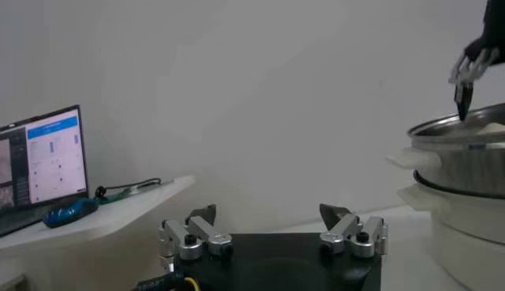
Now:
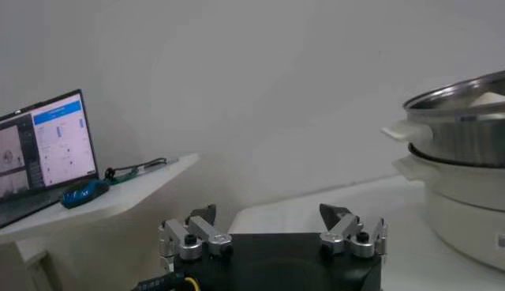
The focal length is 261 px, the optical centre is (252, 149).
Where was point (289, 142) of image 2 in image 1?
[287, 167]
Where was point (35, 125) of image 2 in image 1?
[29, 139]
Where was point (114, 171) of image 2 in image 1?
[105, 189]
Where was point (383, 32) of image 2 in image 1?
[382, 63]
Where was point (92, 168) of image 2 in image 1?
[83, 186]
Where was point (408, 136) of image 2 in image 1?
[414, 163]
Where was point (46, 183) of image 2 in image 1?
[32, 201]
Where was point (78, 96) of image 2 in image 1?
[76, 111]
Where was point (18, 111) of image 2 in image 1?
[12, 125]
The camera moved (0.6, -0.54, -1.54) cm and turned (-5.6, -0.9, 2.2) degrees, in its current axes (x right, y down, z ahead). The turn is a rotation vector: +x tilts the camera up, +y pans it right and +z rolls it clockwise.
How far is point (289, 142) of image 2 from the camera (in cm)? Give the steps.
In image 1: (287, 167)
Lens distortion: small
Corrected for the turn = (287, 167) rotated by (5.6, 0.9, -2.2) degrees = (291, 140)
Shift in x = 291 − 289 = 2 px, too small to triangulate
Estimated depth ≈ 74.4 cm
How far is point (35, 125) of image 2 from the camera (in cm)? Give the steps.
In image 1: (29, 139)
Lens distortion: small
Corrected for the turn = (29, 139) rotated by (5.6, 0.9, -2.2) degrees = (34, 122)
Shift in y = 122 − 125 = -3 px, too small to triangulate
Estimated depth ≈ 73.7 cm
